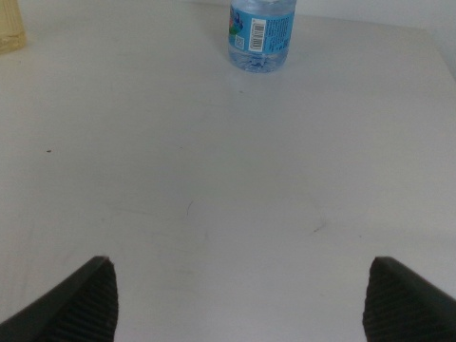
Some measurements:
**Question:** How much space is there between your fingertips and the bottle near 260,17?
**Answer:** 14.3 in

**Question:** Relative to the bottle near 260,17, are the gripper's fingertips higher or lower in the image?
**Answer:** lower

